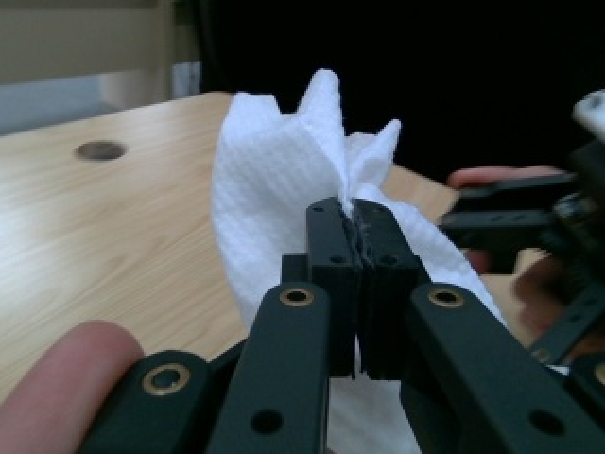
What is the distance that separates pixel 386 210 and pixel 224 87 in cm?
138.0

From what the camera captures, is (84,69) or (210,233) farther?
(84,69)

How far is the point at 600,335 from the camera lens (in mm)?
171

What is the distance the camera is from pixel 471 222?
20.2 centimetres

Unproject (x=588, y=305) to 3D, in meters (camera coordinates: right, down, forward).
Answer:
(0.113, 0.031, 0.160)

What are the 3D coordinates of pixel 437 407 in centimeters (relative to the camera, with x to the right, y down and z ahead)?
(2.4, 3.2, 7.1)

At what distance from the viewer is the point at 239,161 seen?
0.136 m

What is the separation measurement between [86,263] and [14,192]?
0.403 feet

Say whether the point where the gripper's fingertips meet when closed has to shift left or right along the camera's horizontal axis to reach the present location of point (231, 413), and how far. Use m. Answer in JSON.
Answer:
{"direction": "left", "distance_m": 0.019}

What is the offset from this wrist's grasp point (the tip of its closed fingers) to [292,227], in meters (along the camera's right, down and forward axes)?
(-0.014, -0.002, 0.023)

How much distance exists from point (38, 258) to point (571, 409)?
0.328m

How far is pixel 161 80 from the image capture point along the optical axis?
179.4 cm

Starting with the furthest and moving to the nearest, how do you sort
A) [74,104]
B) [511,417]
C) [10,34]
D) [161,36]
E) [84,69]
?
1. [74,104]
2. [161,36]
3. [84,69]
4. [10,34]
5. [511,417]

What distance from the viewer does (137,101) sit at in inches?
77.42

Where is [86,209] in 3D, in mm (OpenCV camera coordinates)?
(-183, -15, 346)

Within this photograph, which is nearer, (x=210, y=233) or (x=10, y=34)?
(x=210, y=233)

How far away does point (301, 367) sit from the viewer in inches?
2.26

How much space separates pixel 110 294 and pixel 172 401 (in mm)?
246

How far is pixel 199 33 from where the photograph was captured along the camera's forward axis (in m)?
1.376

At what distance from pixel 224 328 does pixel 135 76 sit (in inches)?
75.73

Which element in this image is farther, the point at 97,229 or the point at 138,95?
the point at 138,95

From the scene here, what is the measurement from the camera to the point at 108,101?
2.089m

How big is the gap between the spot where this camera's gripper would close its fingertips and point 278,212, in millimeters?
31

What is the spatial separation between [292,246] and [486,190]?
124 millimetres

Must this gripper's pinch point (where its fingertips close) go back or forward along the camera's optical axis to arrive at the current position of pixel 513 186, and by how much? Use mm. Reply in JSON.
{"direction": "forward", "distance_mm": 92}

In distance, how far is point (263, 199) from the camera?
0.137 meters

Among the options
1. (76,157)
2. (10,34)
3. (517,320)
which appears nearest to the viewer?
(517,320)
